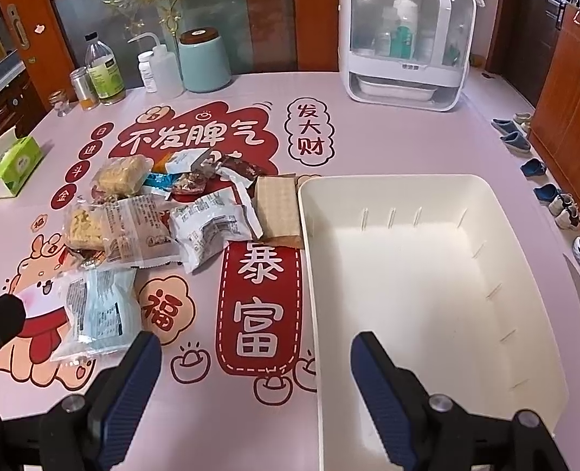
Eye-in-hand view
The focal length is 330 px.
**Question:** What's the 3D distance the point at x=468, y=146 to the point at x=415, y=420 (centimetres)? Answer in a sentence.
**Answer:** The actual distance between the point at x=468, y=146 and the point at x=415, y=420 is close to 61.0 cm.

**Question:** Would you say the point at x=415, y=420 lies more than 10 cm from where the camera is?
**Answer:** No.

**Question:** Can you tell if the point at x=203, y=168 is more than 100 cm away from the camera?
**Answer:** No.

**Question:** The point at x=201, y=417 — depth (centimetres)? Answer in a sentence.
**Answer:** The photo places the point at x=201, y=417 at a depth of 28.9 cm.

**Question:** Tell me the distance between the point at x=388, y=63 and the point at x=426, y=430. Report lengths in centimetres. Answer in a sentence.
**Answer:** Measured point to point, the point at x=388, y=63 and the point at x=426, y=430 are 61.4 cm apart.

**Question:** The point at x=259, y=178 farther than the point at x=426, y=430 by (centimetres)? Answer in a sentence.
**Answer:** Measured from the camera, the point at x=259, y=178 sits behind the point at x=426, y=430 by 40.8 cm.

